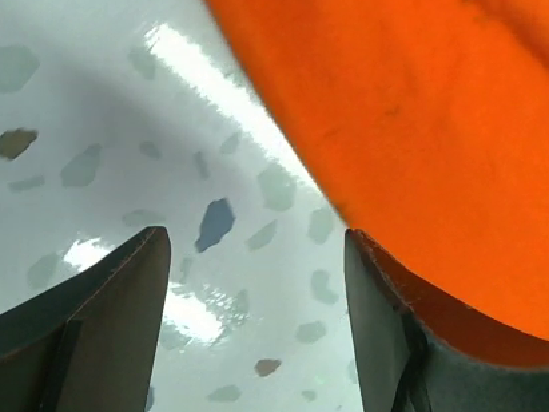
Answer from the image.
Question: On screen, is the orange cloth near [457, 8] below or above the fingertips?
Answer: above

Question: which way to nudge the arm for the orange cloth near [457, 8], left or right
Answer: right

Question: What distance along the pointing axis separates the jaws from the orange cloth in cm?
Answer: 10.6

